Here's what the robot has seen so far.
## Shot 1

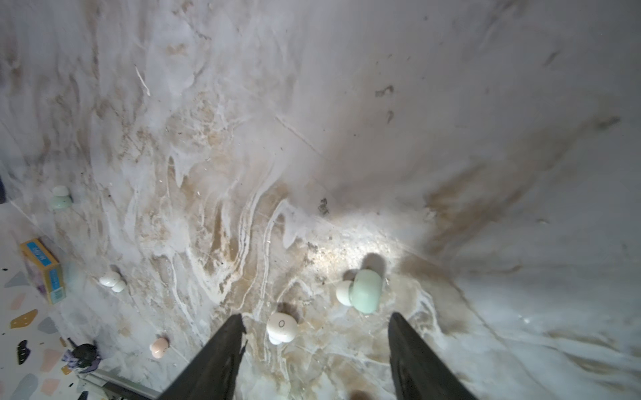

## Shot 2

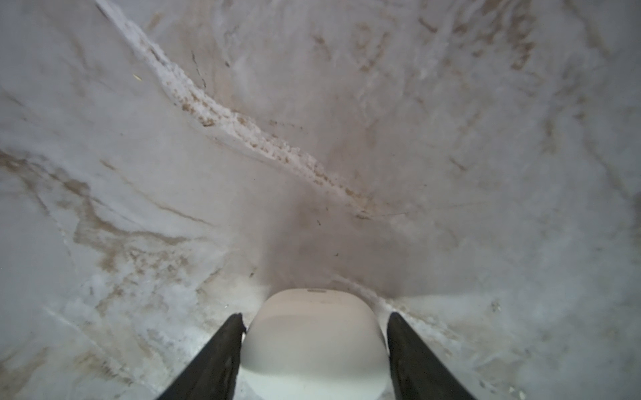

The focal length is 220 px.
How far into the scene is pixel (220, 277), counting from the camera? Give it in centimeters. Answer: 11.2
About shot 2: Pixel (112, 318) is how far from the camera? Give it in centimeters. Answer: 12.0
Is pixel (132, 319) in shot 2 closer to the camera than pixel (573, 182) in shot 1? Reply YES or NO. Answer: NO
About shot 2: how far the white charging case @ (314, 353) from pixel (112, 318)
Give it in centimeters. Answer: 11.5
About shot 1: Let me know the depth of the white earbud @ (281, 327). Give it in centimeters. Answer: 14.5
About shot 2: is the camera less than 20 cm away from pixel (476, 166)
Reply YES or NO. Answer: YES
